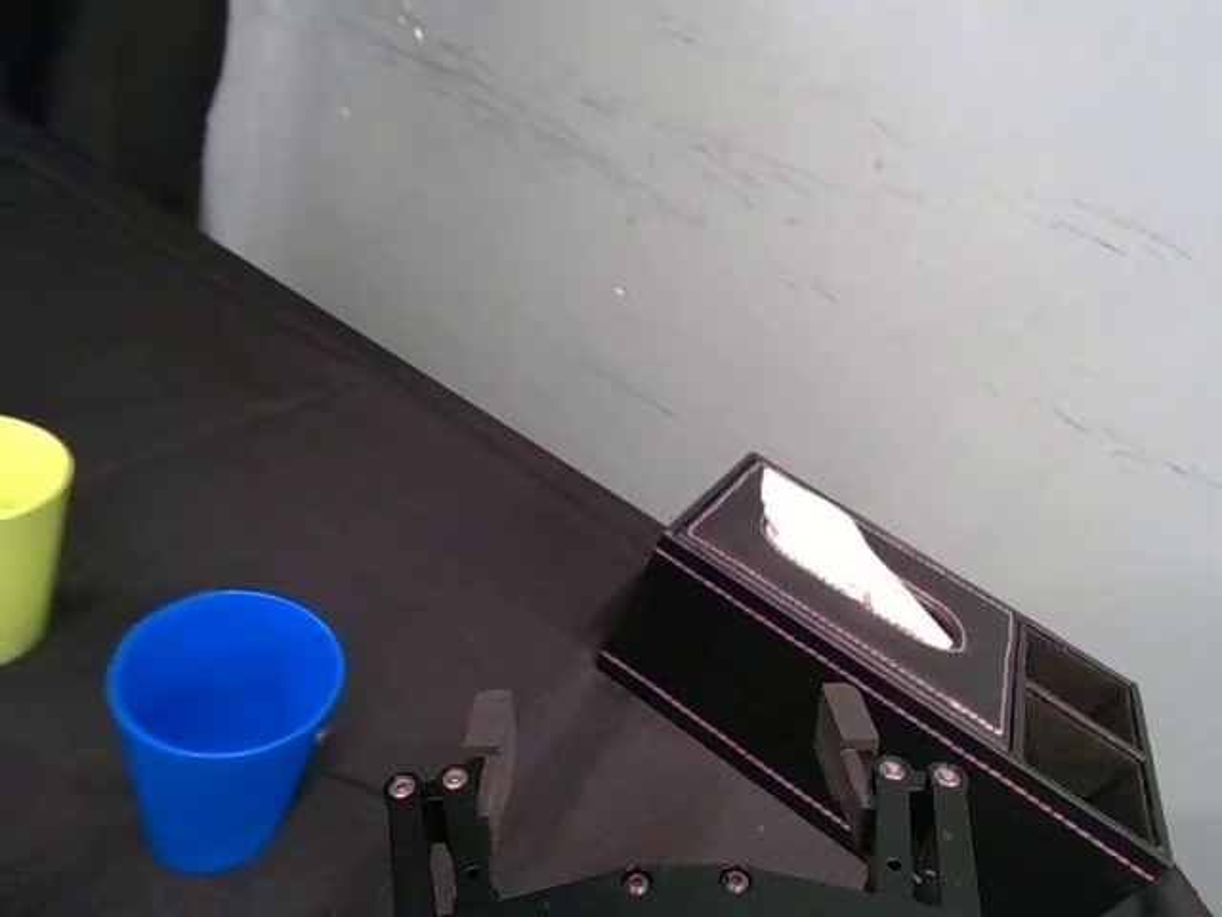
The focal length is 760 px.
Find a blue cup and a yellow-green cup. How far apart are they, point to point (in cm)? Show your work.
Blue cup: at (220, 717), depth ≈ 27.4 cm
Yellow-green cup: at (23, 537), depth ≈ 25.5 cm
Difference across the image ≈ 8.9 cm
Depth difference = 27.4 - 25.5 = 1.9 cm
Total distance = √(difference across the image² + depth difference²) = √(8.9² + 1.9²) = 9.1 cm
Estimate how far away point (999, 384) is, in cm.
63.0
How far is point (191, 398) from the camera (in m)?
0.458
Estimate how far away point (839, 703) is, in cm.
16.6
